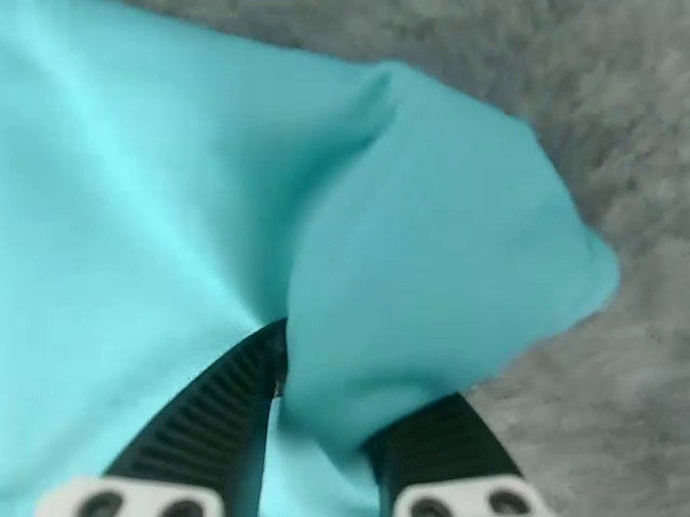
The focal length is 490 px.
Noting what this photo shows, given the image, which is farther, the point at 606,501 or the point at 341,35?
the point at 606,501

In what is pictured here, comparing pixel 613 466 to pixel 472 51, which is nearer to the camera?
pixel 472 51

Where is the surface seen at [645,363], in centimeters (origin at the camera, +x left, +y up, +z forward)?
(-8.4, -3.0, 13.5)

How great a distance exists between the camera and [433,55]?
0.336 feet

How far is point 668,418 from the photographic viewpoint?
0.14 meters

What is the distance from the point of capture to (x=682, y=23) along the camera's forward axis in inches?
3.82

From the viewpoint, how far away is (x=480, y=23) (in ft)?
0.33

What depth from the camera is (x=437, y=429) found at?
0.09 metres

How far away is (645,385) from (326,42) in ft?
0.41

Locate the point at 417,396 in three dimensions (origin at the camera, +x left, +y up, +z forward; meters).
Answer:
(-0.016, -0.030, 0.104)

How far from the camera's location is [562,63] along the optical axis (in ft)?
0.34

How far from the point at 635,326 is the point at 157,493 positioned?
4.76 inches

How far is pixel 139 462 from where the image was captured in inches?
3.20

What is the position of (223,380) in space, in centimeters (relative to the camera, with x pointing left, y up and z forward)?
(2.5, -2.7, 10.3)

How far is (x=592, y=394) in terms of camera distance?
0.14 meters

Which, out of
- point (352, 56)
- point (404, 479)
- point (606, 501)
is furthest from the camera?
point (606, 501)

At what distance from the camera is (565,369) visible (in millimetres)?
138

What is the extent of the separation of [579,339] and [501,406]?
3.0 cm

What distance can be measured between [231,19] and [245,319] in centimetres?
7.3

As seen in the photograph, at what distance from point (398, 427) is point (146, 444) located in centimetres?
4.6

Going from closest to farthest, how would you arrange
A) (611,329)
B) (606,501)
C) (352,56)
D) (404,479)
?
(404,479) → (352,56) → (611,329) → (606,501)

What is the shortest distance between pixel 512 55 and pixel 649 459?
0.427 ft

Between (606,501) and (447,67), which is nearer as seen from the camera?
(447,67)
